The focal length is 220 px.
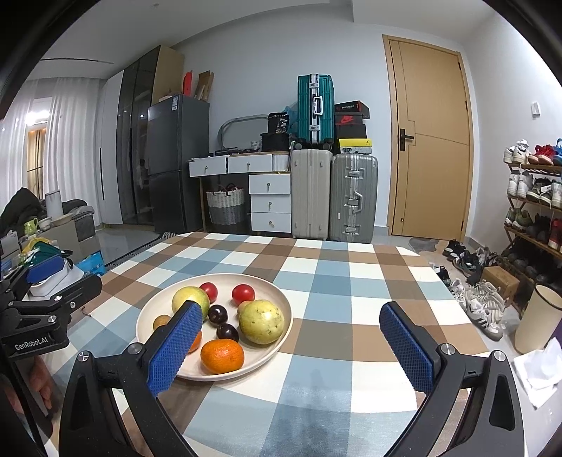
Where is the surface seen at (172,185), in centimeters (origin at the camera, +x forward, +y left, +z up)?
(211.1, 133.4, 65.8)

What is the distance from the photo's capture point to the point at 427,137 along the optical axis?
6.044ft

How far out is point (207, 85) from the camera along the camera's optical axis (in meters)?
2.082

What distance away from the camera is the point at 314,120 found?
5.122 ft

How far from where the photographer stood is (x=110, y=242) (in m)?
2.154

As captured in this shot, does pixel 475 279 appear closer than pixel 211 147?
Yes

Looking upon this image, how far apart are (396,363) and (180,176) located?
2.432 m

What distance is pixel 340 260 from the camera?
0.452m

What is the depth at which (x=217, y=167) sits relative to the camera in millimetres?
1874

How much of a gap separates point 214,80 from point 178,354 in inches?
122.73

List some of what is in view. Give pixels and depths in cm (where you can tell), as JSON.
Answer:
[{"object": "cream bin", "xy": [537, 316]}, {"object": "cream plate", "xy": [285, 298], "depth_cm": 27.1}, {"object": "checked table", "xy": [334, 267], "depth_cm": 42.3}]

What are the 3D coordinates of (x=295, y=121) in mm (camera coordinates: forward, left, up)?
(1768, -43, 1125)

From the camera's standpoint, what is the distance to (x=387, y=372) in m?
0.179

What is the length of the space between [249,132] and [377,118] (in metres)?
1.473

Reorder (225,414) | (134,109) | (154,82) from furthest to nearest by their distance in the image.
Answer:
(134,109)
(154,82)
(225,414)

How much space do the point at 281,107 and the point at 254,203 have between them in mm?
1201

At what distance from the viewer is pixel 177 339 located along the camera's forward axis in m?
0.076

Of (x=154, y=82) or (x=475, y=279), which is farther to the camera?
(x=154, y=82)
